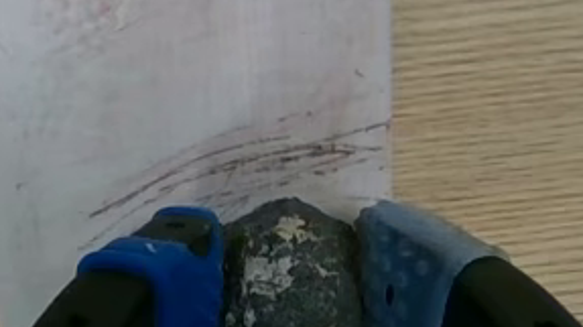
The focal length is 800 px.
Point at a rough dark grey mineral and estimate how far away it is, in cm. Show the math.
Pixel: (291, 319)
Edge pixels: (224, 306), (360, 306)
Apparent span = 360 − 224 = 136 px
Actual span ≈ 2.2 cm
Depth = focal length × actual span / apparent span = 800 × 2.2 / 136 = 12.9 cm
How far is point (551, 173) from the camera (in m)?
0.125
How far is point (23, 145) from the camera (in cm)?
10.8
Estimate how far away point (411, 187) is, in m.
0.125
